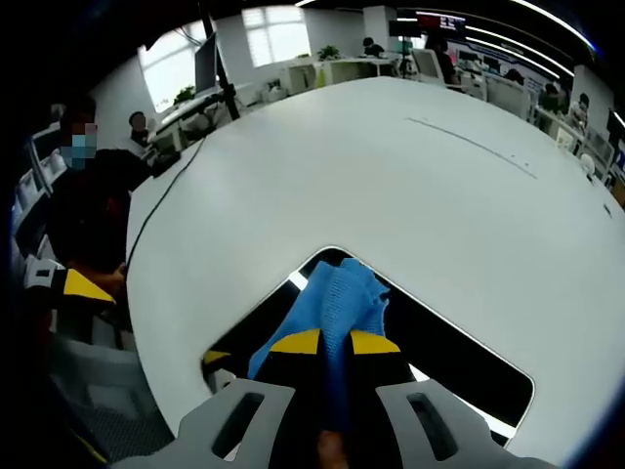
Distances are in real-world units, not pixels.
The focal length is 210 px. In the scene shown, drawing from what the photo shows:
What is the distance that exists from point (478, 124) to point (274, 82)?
475.4 centimetres

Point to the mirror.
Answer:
(449, 357)

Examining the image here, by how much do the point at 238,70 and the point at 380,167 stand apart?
15.750 feet

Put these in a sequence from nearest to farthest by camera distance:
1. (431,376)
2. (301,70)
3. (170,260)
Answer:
(431,376) → (170,260) → (301,70)

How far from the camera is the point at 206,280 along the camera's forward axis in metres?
0.175

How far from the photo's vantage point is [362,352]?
8.0 cm

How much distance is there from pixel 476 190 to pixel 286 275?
0.789 feet

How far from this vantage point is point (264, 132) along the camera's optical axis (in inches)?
15.33

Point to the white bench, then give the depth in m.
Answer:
[391,166], 0.244 m

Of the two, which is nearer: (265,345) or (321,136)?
(265,345)

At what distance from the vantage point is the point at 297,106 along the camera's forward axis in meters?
0.501

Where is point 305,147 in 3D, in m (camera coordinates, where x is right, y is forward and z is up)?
(-0.030, 0.307, 0.147)

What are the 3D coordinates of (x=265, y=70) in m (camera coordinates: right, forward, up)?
(-1.288, 3.248, 3.669)

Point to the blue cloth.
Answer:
[337,298]

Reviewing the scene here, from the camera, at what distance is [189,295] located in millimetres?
166

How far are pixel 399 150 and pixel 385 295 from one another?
22.2 centimetres

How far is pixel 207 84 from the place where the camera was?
0.524m

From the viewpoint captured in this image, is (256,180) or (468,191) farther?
(256,180)

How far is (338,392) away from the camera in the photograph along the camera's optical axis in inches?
3.17

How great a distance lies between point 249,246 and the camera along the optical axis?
0.193m
